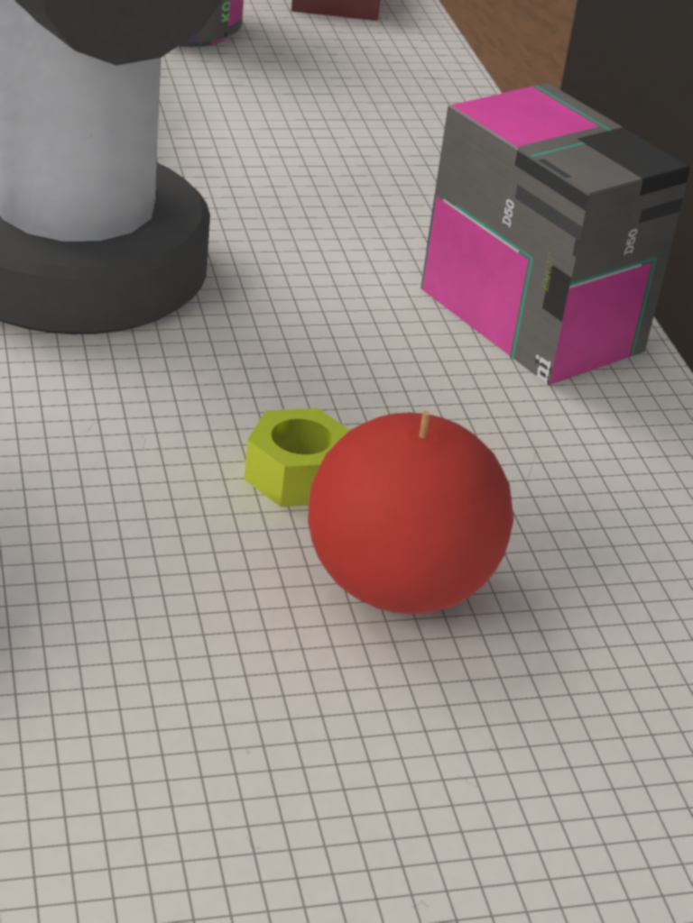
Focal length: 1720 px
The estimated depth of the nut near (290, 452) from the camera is 67.8 cm.
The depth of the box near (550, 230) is 74.3 cm.
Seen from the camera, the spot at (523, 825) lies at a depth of 56.0 cm.
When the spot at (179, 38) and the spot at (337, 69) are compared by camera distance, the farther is the spot at (337, 69).
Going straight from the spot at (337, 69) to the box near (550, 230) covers 33.4 cm.
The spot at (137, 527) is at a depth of 66.3 cm.
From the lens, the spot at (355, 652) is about 61.9 cm away.
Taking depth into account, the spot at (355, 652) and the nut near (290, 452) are 9.7 cm apart.
